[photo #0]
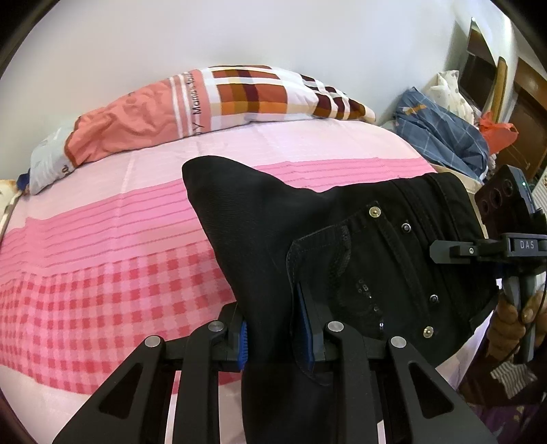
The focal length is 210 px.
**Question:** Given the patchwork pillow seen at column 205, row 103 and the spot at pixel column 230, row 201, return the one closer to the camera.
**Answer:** spot at pixel column 230, row 201

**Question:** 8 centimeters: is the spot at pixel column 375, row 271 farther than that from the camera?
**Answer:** Yes.

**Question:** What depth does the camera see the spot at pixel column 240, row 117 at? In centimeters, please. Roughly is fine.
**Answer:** 41

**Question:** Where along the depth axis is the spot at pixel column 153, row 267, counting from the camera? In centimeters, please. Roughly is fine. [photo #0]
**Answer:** 21

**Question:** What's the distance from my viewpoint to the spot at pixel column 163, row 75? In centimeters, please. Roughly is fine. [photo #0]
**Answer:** 36

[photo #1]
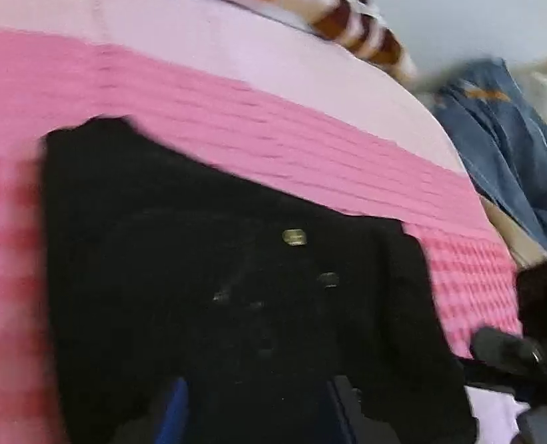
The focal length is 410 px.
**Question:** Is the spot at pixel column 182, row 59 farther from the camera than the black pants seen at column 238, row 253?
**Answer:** Yes.

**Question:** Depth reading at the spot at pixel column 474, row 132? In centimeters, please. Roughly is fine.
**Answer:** 85

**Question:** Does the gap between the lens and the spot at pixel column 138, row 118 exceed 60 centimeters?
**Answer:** No.

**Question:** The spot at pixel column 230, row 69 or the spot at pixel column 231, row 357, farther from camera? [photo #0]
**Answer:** spot at pixel column 230, row 69

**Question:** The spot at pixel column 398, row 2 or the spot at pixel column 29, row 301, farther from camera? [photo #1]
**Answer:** spot at pixel column 398, row 2

